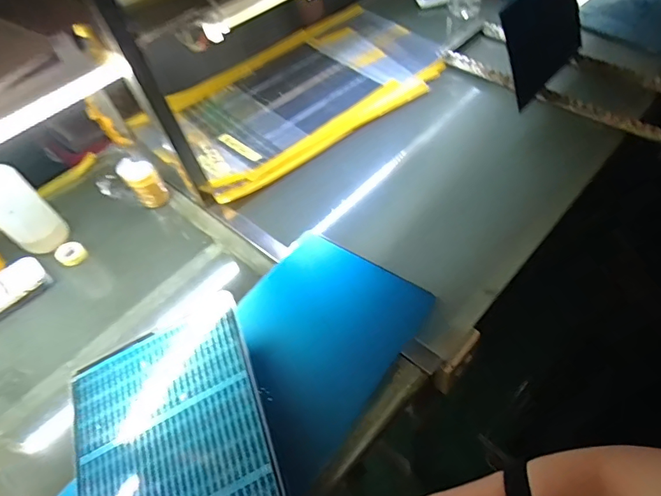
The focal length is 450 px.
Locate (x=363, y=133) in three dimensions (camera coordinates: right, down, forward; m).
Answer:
(0.087, -0.268, 1.097)

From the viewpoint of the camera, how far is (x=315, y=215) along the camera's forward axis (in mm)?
1145

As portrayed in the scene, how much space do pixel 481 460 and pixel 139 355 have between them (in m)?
0.83

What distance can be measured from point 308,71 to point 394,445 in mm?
945

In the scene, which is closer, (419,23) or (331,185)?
(331,185)

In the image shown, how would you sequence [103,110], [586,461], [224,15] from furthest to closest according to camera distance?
[103,110] → [224,15] → [586,461]

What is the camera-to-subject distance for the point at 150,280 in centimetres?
96.7

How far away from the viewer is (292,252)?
77.3 centimetres

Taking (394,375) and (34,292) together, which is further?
(34,292)

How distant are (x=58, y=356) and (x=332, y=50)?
2.942ft

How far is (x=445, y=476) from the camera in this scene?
3.475ft

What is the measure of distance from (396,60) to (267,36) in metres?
1.11

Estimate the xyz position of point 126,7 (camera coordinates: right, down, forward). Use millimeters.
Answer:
(-242, -290, 618)

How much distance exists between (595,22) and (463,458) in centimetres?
137.2

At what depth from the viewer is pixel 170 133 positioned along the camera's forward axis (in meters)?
0.74

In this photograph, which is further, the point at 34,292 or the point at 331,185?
the point at 331,185

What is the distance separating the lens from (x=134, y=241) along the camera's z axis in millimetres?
945

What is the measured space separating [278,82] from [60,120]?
0.79 metres

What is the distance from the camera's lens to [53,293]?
884 mm

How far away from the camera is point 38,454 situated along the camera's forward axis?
864mm

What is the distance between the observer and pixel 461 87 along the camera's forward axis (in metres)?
1.05

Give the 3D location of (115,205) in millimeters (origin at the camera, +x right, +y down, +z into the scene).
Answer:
(-390, -75, 917)

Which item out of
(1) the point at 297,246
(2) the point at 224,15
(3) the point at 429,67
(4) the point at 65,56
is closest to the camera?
(2) the point at 224,15
